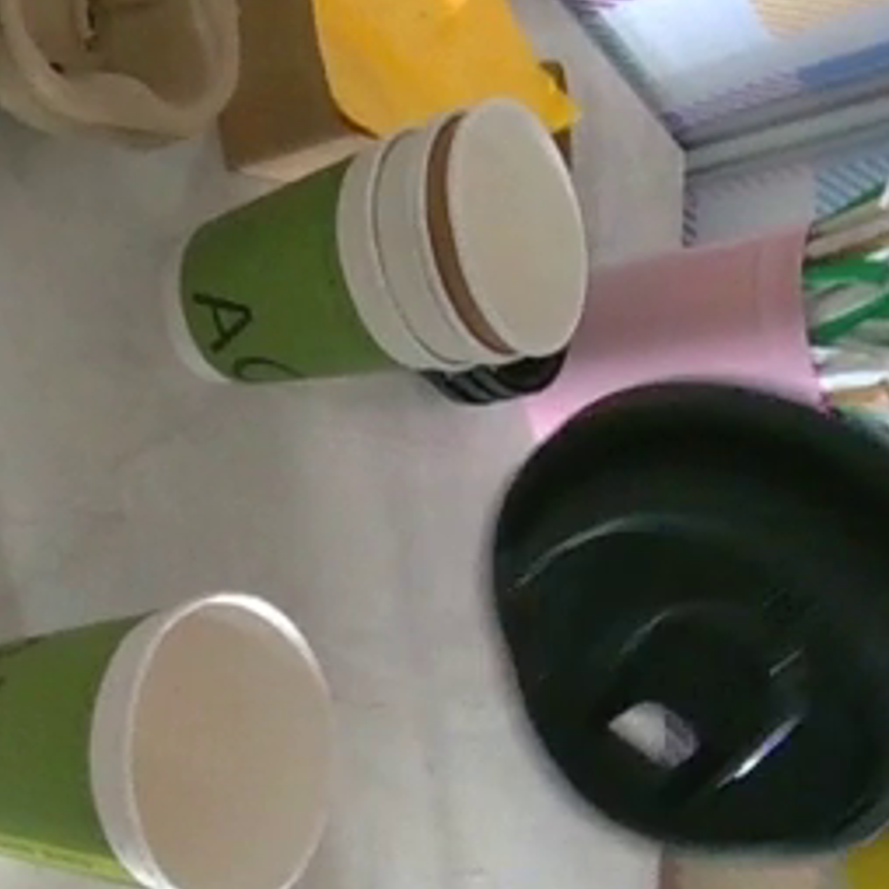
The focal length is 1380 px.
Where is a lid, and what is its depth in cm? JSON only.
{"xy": [761, 628], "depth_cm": 19.4}
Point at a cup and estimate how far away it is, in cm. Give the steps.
Location: (148, 750)
Edge pixels: (122, 621), (122, 880)
Span in pixels = 880 − 621 = 259 px
Physical span ≈ 6.8 cm
Depth = focal length × physical span ÷ span in pixels = 1380 × 6.8 ÷ 259 = 36.2 cm
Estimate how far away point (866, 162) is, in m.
0.955
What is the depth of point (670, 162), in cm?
96.1
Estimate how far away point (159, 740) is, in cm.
36.3
